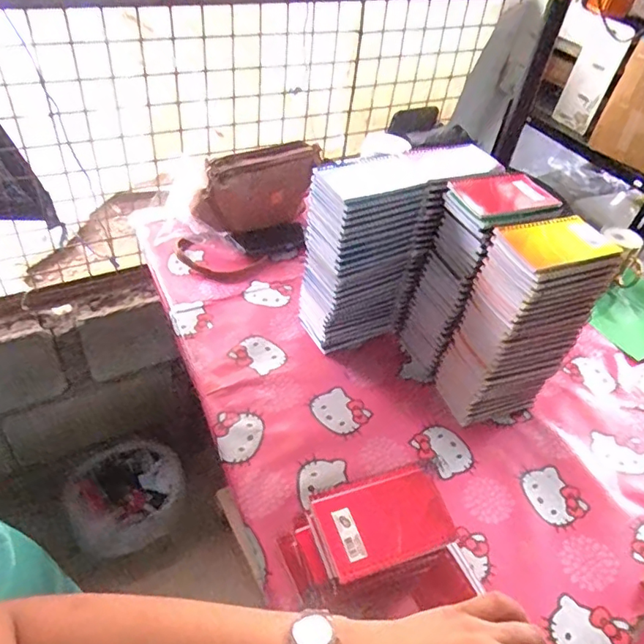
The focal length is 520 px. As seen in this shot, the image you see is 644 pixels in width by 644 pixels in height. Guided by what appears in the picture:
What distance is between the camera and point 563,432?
76.8 centimetres

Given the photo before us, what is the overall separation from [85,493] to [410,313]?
92.4 cm

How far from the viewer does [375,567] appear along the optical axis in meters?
0.496

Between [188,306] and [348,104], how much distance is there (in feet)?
2.019

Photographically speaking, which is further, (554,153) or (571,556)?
(554,153)

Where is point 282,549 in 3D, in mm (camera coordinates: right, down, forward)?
(-46, 266, 610)

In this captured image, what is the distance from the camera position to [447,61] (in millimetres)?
1213

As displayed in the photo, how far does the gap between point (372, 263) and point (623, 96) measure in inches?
26.84

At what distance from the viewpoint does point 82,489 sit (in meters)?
1.255

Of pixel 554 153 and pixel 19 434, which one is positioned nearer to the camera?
pixel 19 434

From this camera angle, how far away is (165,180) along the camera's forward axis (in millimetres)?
1103

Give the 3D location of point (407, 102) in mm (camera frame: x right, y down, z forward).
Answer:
(200, -515, 1226)

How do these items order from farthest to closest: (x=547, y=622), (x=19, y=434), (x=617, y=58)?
(x=19, y=434)
(x=617, y=58)
(x=547, y=622)

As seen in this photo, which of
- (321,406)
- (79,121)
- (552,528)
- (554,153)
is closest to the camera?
(552,528)

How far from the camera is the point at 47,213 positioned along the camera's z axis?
979 millimetres

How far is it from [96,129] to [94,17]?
187mm

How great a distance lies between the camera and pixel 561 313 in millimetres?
650

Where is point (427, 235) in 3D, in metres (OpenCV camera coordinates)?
(0.153, -0.126, 0.760)

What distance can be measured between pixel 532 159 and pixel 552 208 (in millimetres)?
958

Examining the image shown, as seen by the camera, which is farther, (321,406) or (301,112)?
(301,112)

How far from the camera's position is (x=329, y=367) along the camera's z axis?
823 millimetres

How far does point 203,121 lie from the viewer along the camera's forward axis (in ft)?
3.378

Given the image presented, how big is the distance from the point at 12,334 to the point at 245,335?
538 millimetres
